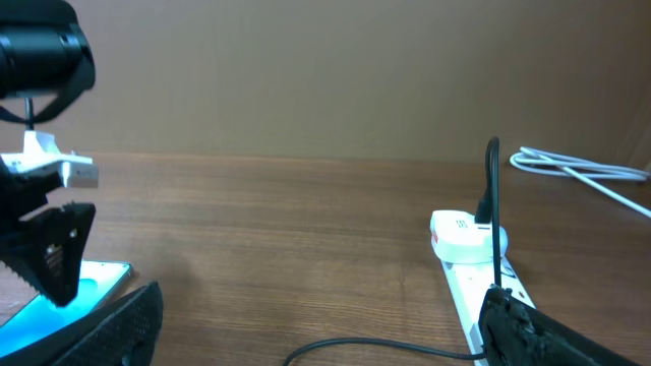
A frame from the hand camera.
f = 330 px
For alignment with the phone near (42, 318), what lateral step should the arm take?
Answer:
9.9 in to the left, approximately.
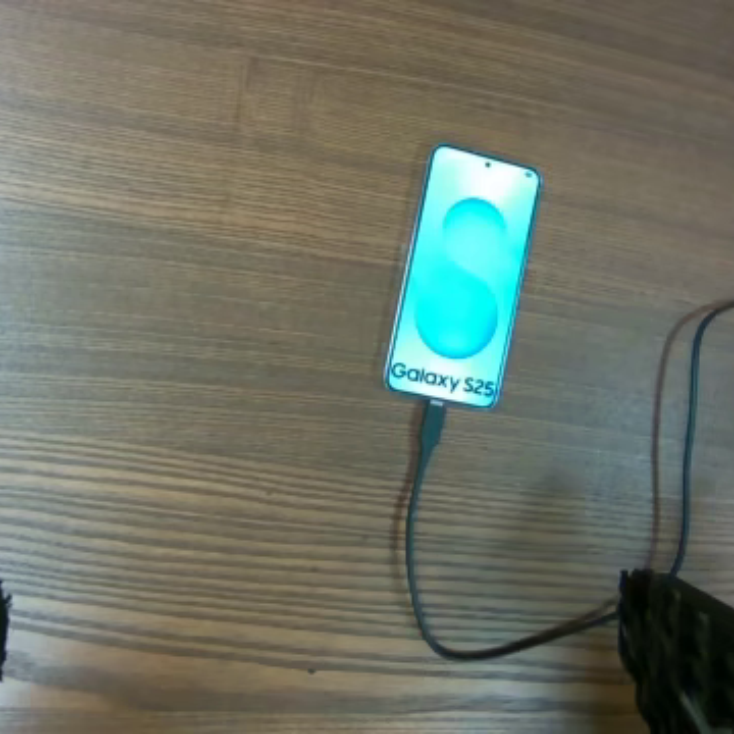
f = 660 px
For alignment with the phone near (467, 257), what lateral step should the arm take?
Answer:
3.3 in to the right, approximately.
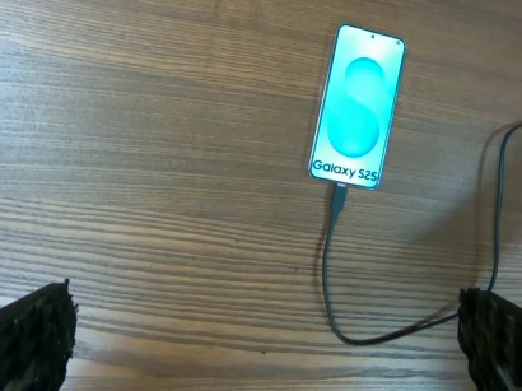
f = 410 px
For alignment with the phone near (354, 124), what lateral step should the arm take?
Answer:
3.0 in to the right, approximately.
